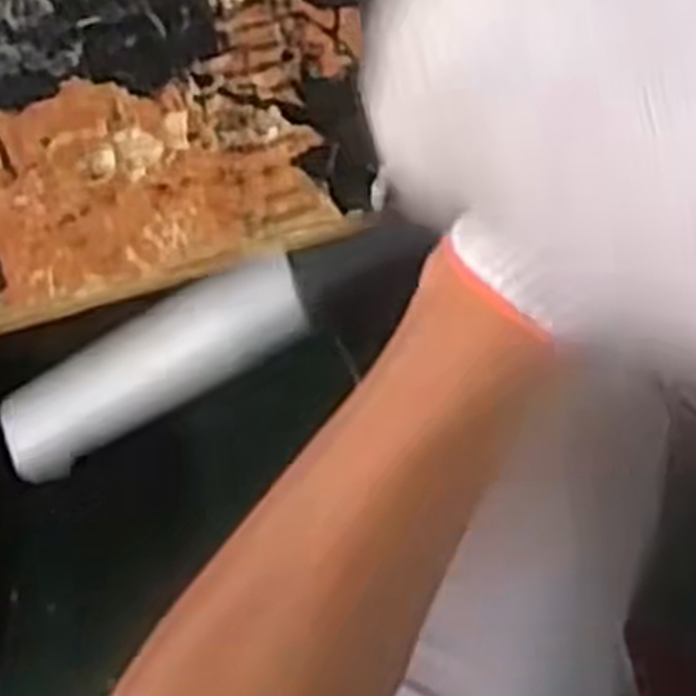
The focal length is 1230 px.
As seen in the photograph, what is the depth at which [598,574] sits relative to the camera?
62.6 centimetres

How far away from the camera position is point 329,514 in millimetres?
378

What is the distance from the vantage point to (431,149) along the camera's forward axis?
0.173 metres

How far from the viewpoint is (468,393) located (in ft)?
1.212

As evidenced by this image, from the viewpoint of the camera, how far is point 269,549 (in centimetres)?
38.4

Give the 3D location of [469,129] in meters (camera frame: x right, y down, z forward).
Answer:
(0.017, -0.030, 0.169)

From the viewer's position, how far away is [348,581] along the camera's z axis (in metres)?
0.376

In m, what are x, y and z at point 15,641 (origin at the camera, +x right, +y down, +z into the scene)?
(-0.318, 0.277, 1.220)

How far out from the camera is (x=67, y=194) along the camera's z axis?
1.535 ft

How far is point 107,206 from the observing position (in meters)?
0.468

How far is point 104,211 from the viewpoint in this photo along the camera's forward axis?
1.535 ft

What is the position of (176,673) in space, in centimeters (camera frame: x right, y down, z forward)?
(-5.1, 9.5, 38.2)
